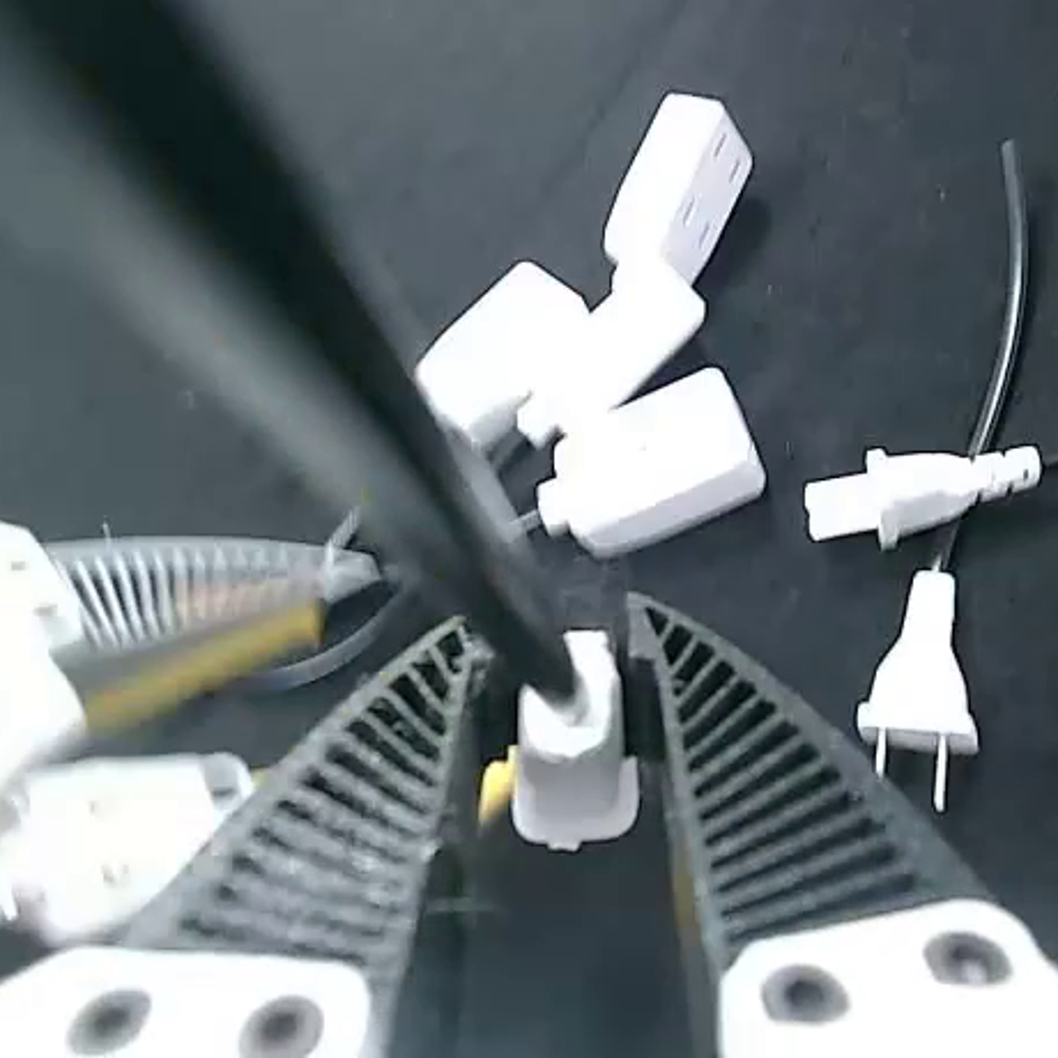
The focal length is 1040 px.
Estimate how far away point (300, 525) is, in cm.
31.1
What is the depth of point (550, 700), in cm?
11.6
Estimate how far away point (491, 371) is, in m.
0.292
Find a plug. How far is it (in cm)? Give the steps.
Pixel: (569, 762)
Endpoints: (518, 740), (624, 740)
Span in the image = 624 - 518 = 106 px
Physical span ≈ 1.2 cm
Distance = focal length * physical span / span in the image = 1040 * 1.2 / 106 = 11.8 cm
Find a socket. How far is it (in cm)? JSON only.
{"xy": [649, 465], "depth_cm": 25.9}
